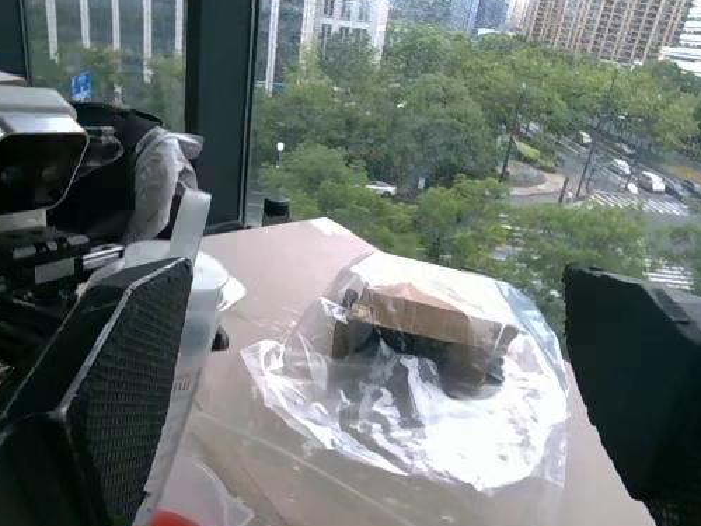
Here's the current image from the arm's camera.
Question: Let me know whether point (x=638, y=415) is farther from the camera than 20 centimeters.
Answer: no

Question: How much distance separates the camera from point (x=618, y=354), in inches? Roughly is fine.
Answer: roughly 3 inches

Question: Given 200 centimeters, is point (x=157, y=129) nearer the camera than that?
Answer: yes

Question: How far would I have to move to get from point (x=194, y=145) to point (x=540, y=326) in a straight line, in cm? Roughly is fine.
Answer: roughly 82 centimeters

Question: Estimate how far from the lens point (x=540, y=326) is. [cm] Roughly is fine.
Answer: roughly 54 centimeters

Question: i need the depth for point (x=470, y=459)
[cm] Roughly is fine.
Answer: roughly 40 centimeters

